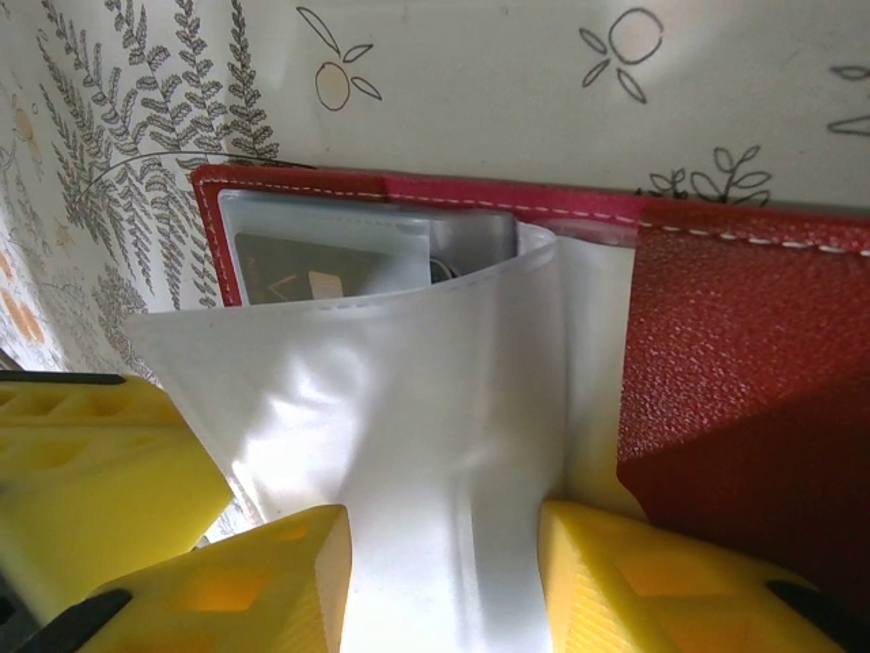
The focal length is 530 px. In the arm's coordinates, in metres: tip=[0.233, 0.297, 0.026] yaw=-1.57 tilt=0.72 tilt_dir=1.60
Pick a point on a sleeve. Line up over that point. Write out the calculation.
Sleeve: pixel (408, 395)
Going straight down, the gripper lands at: (446, 527)
Offset right in the image ~ -0.006 m
Offset up in the image ~ 0.026 m
Image right, in the arm's axes = (cos(yaw), sin(yaw)) = (cos(-1.57), sin(-1.57)) = (0.001, -1.000)
Image up, in the arm's axes = (-sin(yaw), cos(yaw)) = (1.000, 0.001)
Move = offset right * image right + offset up * image up = -0.006 * (0.001, -1.000) + 0.026 * (1.000, 0.001) = (0.026, 0.006) m
Goal = tip + move = (0.233, 0.297) + (0.026, 0.006) = (0.259, 0.303) m
Distance to move = sqrt(0.026**2 + 0.006**2) = 0.027 m
Lined up before the move (within 0.02 m)? 0.027 >= 0.02, so no
